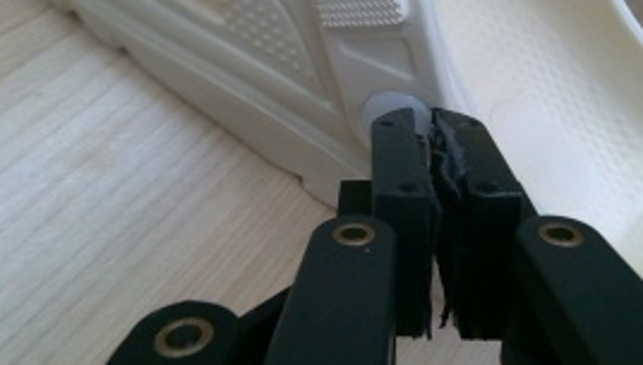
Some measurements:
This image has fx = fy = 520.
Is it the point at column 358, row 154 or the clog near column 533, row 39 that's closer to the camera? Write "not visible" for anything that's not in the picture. The closer one is the point at column 358, row 154.
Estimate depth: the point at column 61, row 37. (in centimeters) Estimated at 14.7 centimeters.
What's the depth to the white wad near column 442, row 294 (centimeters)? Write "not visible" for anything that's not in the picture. not visible
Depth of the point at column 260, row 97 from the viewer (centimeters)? Its depth is about 12.8 centimeters.
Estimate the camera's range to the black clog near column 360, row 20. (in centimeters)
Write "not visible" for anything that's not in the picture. not visible
